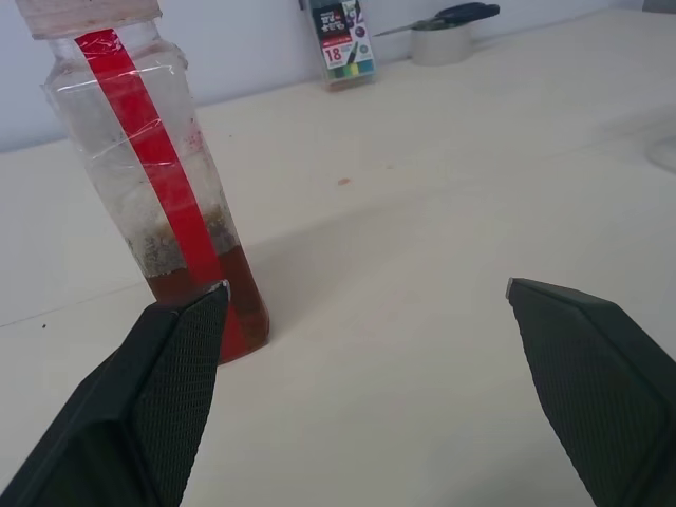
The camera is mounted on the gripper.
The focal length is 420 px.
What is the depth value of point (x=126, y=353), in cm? 6.6 cm, roughly.
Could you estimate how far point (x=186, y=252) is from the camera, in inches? Estimated at 6.6 in.
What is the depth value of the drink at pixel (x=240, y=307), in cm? 19.1 cm, roughly.
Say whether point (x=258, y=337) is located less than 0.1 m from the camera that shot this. No
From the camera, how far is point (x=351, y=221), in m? It's roughly 0.286 m from the lens.
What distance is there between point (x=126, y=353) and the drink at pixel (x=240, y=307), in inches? It's about 4.9 in.
